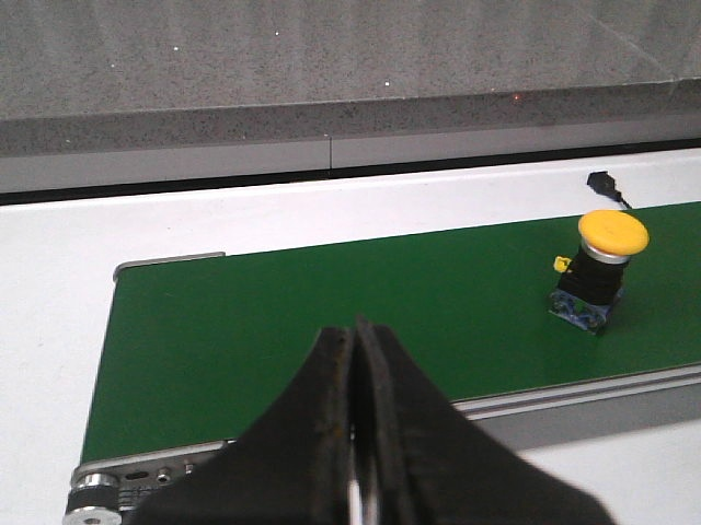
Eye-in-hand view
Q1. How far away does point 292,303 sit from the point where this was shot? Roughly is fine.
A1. Approximately 37 cm.

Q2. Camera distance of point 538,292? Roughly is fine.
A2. I'd say 38 cm.

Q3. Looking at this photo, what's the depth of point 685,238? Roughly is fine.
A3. The camera is 42 cm from point 685,238.

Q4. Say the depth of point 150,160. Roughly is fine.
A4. 56 cm or so.

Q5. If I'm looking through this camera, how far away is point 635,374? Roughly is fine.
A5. Roughly 33 cm from the viewpoint.

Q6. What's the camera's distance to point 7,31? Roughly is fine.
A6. 61 cm from the camera.

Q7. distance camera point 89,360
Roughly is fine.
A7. That's 41 cm.

